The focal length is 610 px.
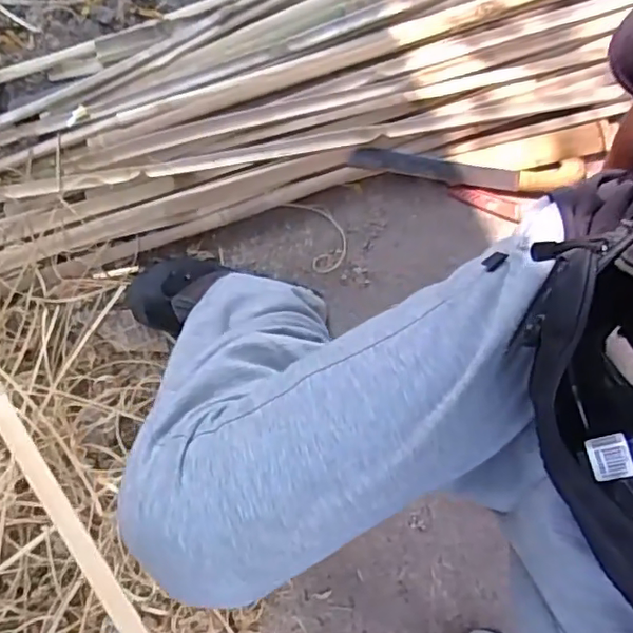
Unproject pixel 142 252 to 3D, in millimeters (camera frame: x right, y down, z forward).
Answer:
(-240, -88, 842)

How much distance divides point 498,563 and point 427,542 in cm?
9.1

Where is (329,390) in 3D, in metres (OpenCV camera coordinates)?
(0.009, 0.049, 0.399)

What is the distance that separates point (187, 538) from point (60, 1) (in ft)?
2.896

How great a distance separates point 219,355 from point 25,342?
0.421 m

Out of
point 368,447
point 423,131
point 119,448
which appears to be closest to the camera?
point 368,447

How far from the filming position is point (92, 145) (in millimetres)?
843

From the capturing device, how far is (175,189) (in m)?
0.839

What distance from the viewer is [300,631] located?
74.8 cm

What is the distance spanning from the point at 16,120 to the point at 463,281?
69.4 cm

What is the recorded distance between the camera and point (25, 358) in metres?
0.788

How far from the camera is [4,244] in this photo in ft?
2.694

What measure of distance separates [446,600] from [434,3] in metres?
0.816

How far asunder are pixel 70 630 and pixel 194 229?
1.735ft

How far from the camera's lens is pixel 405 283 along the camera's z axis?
0.852 metres

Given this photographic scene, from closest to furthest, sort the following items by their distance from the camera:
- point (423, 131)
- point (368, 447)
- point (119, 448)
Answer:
point (368, 447), point (119, 448), point (423, 131)

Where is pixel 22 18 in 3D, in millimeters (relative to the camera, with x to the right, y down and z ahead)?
(-439, -445, 919)

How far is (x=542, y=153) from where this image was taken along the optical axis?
0.864m

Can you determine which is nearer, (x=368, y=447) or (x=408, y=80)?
(x=368, y=447)

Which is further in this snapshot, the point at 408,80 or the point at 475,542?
the point at 408,80

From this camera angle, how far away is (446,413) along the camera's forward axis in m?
0.394

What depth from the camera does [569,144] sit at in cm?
86.5

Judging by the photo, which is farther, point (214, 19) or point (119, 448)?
point (214, 19)
